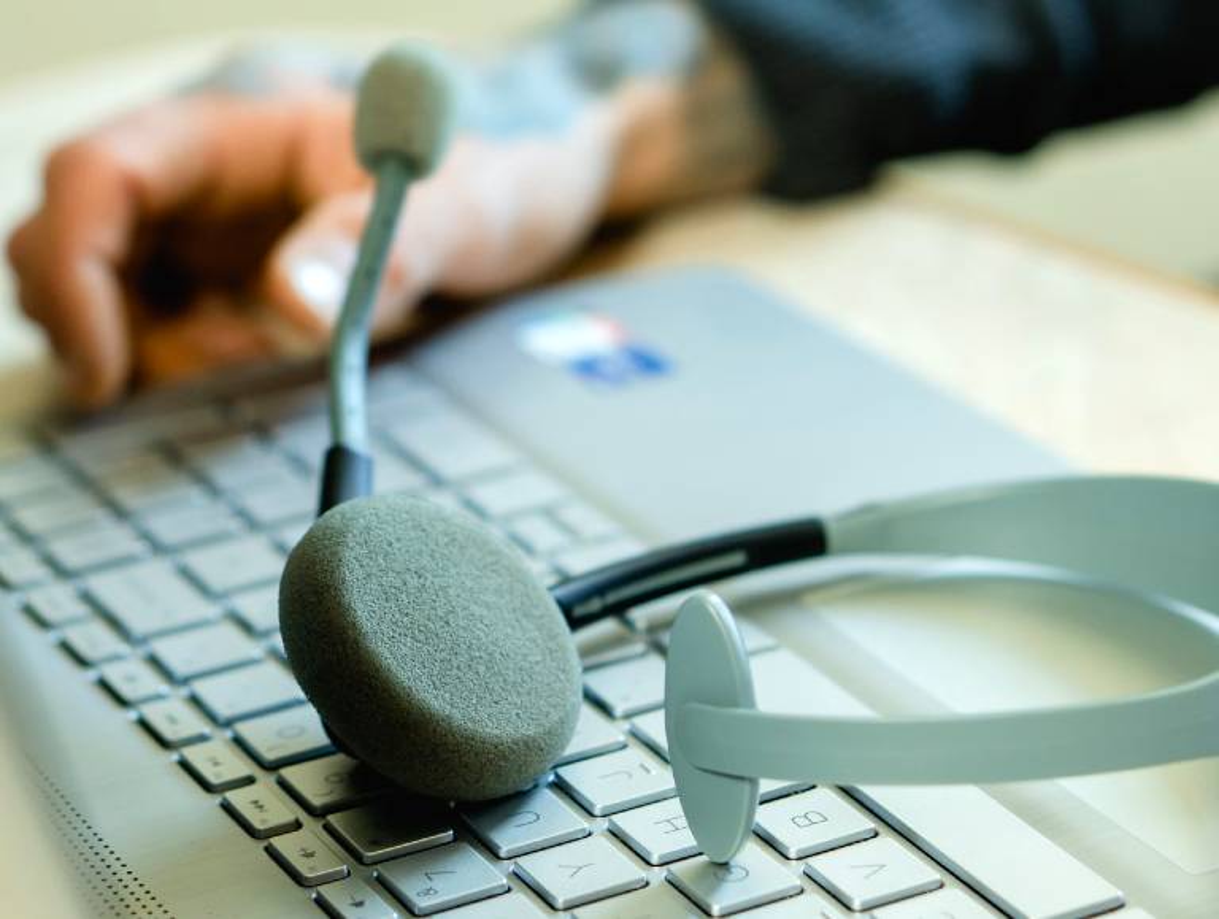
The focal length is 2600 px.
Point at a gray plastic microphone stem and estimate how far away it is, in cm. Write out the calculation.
Position in the image: (362, 307)
Endpoints: (337, 443), (394, 157)
Size in pixels = √((394 − 337)² + (443 − 157)²) = 292 px
True size ≈ 5.8 cm
Depth = focal length × true size ÷ size in pixels = 2600 × 5.8 ÷ 292 = 51.6 cm
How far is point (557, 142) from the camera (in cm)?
65.9
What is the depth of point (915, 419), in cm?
56.1
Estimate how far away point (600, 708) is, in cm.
46.1
